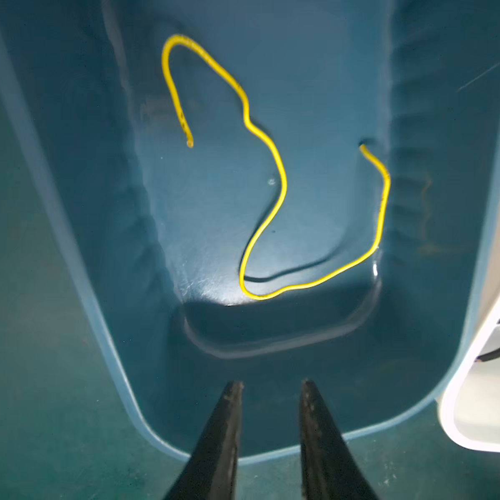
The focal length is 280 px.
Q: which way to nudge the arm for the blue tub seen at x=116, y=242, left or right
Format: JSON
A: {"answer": "left"}
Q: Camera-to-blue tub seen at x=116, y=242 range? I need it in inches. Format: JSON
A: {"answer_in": 4.8}
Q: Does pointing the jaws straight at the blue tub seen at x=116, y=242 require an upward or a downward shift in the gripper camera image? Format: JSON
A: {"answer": "up"}
